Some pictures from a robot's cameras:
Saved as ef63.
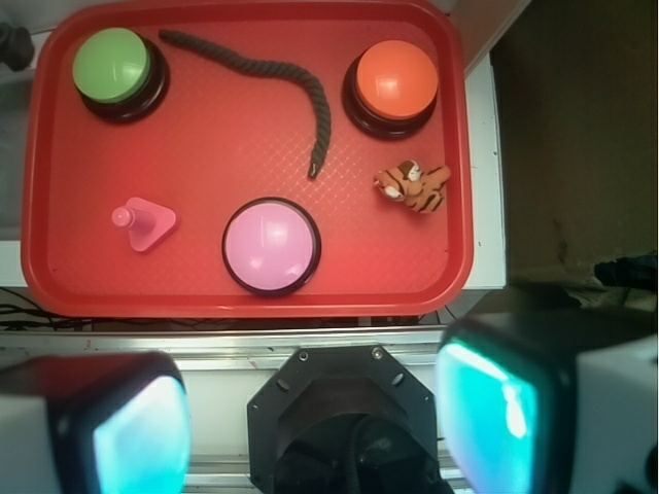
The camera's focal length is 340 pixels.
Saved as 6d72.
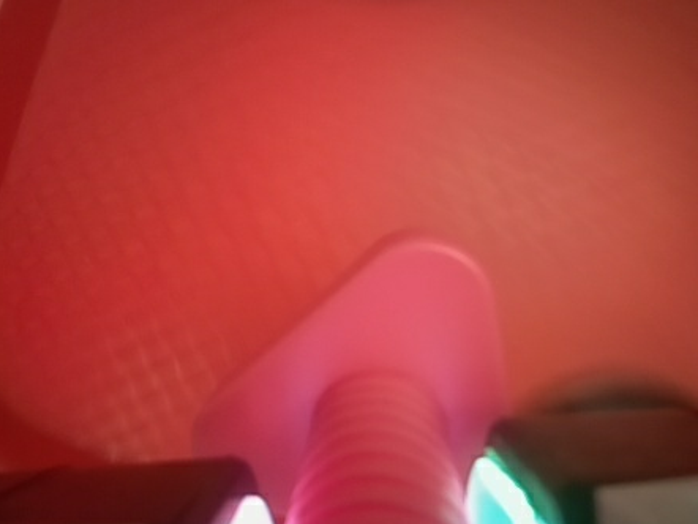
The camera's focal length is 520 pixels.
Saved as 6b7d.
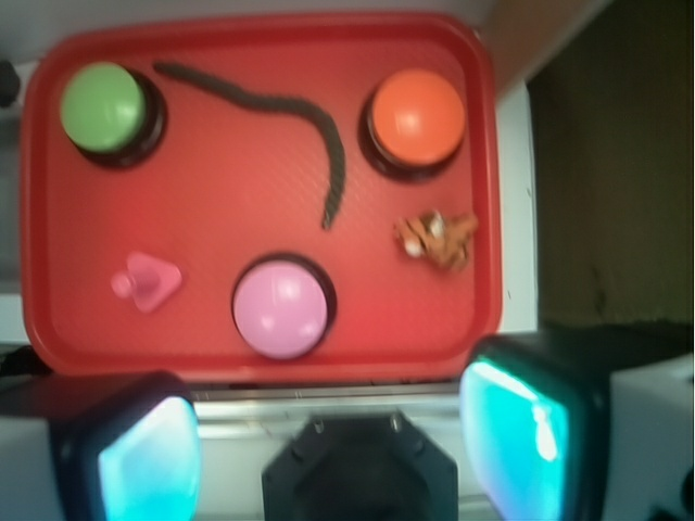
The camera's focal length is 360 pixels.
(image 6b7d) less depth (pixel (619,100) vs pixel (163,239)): Pixel (619,100)
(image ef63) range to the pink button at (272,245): 26.7 centimetres
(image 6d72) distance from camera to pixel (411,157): 14.4 centimetres
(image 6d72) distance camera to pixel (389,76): 14.3 centimetres
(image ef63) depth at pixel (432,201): 27.8 centimetres
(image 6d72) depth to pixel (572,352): 14.7 centimetres
